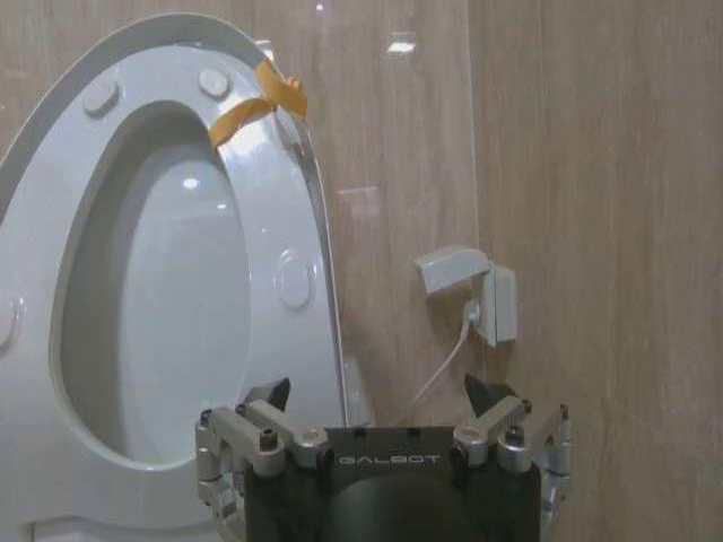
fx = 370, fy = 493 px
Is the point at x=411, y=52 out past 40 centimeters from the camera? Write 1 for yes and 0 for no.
1
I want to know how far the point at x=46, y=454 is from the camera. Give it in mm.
338 millimeters
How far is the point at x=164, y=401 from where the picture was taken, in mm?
389 millimeters
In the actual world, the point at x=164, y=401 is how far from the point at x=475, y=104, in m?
0.584 meters
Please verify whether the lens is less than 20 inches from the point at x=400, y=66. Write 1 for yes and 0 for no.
0
